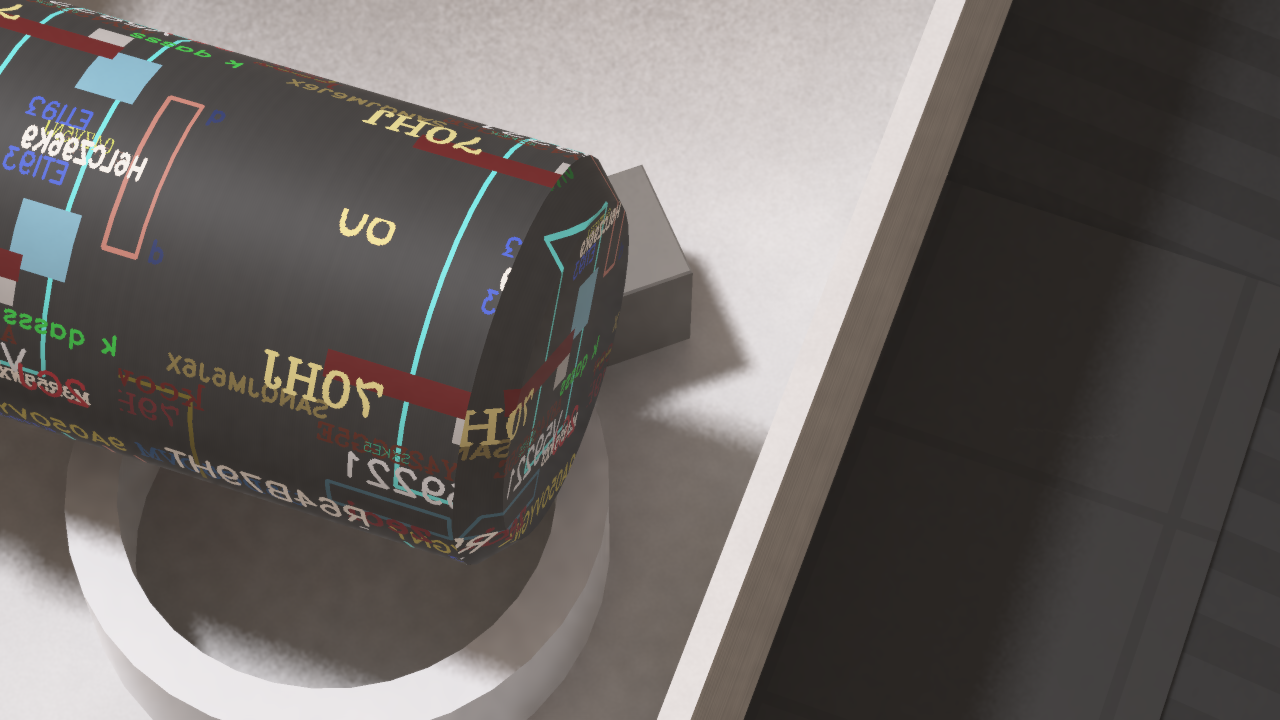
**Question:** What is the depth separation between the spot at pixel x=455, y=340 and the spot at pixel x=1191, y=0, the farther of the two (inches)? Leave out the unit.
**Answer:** 5.8

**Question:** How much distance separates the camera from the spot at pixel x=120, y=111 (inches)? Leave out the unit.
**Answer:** 19.6

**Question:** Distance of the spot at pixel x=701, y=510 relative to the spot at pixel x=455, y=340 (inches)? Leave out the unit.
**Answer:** 4.0

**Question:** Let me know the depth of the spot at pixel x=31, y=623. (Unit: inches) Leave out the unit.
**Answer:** 22.0

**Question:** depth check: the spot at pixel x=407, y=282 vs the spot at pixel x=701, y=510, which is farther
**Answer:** spot at pixel x=701, y=510

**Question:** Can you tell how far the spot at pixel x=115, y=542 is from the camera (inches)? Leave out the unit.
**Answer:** 21.2

